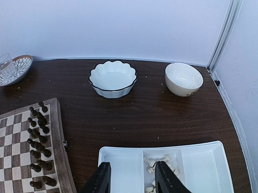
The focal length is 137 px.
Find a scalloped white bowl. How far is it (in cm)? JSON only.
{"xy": [112, 78], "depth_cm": 42.8}
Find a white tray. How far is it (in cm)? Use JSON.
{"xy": [201, 164], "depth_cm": 25.7}
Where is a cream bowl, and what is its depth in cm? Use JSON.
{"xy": [183, 78], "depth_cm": 41.8}
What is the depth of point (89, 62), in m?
0.500
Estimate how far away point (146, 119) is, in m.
0.342
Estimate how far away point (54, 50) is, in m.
0.516
